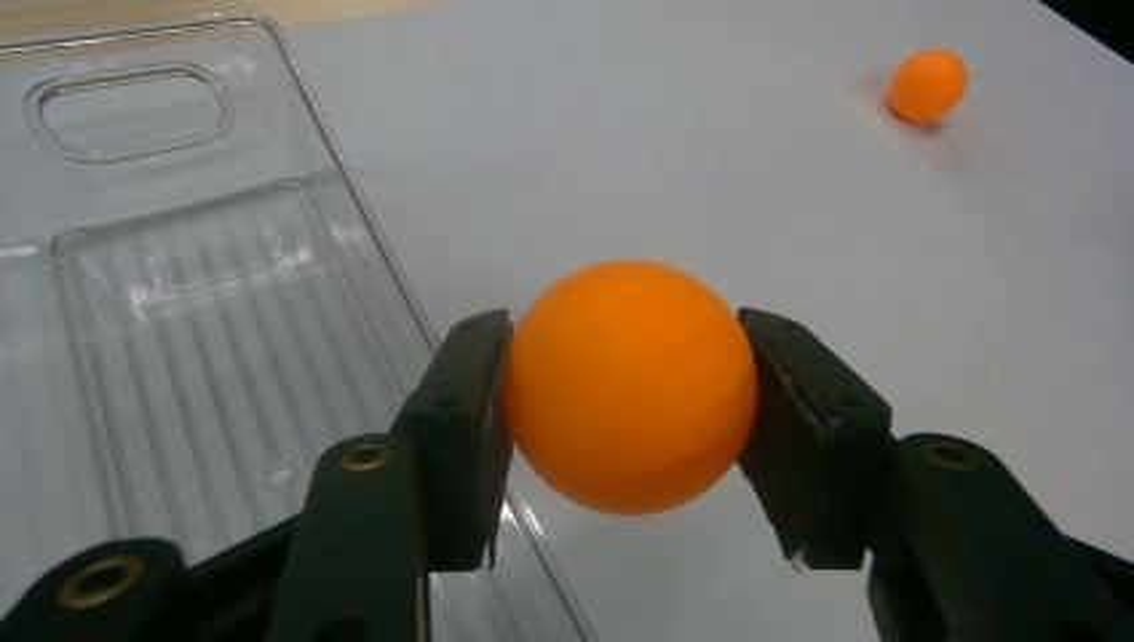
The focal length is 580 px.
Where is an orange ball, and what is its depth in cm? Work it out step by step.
Pixel: (932, 76)
Edge pixels: (912, 56), (941, 113)
Span in pixels = √((941 - 912)² + (113 - 56)²) = 64 px
Real span ≈ 3.8 cm
Depth = focal length × real span / span in pixels = 580 × 3.8 / 64 = 34.4 cm
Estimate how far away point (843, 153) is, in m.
0.328
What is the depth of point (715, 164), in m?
0.304
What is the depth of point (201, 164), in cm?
24.4
